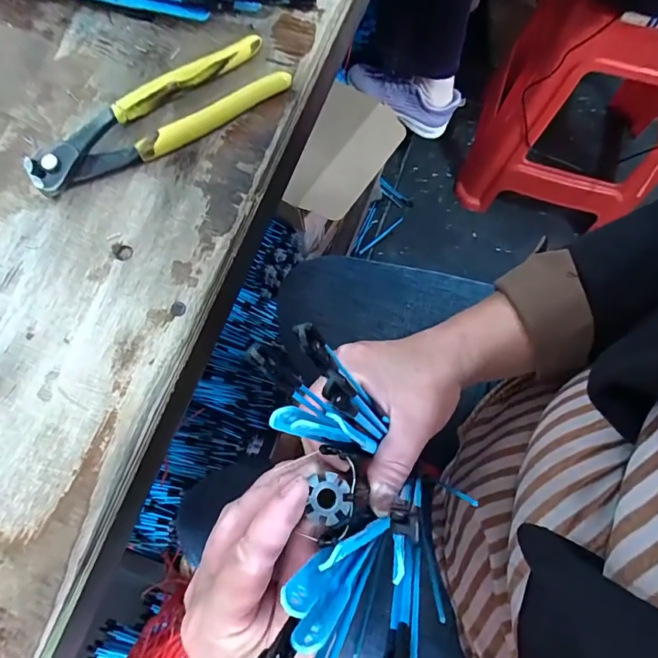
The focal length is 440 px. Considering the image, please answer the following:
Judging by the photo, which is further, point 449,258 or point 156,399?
point 449,258

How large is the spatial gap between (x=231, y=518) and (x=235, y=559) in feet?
0.073

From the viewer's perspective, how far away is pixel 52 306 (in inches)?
9.85

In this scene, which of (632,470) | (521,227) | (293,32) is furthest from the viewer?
(521,227)

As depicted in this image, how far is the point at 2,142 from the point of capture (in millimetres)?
282

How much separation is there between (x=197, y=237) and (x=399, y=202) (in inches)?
37.70

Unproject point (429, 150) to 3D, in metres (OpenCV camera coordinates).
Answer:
(0.267, -0.474, 1.163)

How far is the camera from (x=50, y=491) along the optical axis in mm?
223

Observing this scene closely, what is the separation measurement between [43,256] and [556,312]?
0.306 meters

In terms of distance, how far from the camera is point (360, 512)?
0.696ft

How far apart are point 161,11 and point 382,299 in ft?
0.916

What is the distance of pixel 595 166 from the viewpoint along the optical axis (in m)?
1.300

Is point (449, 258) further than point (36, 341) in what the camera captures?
Yes

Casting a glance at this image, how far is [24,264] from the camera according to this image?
0.259 meters

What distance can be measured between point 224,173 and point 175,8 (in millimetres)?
132

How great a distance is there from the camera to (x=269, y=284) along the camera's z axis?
913mm

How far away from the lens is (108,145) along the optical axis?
0.936 ft

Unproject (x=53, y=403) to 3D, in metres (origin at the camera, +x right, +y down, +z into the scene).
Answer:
(-0.148, 0.040, 0.235)

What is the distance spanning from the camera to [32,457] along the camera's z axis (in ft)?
0.748

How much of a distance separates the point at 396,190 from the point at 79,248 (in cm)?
102.1

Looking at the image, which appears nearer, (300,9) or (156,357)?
(156,357)

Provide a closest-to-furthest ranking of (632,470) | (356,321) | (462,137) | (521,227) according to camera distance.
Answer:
(632,470) → (356,321) → (521,227) → (462,137)

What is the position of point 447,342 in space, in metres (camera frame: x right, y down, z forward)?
(0.072, 0.008, 0.264)
